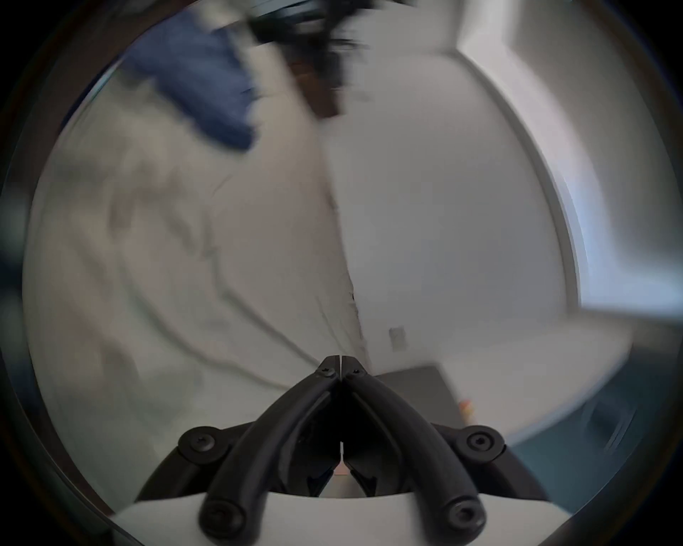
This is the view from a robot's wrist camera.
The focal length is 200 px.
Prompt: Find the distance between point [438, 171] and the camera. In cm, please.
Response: About 131 cm from the camera.

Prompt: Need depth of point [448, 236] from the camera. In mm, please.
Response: The depth is 1282 mm.

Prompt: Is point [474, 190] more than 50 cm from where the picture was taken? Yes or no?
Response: yes

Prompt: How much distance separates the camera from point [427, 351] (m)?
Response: About 1.27 m.

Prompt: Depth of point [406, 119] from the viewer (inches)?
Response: Maybe 54 in.

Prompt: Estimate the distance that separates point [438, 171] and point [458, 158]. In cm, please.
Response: I get 24 cm.

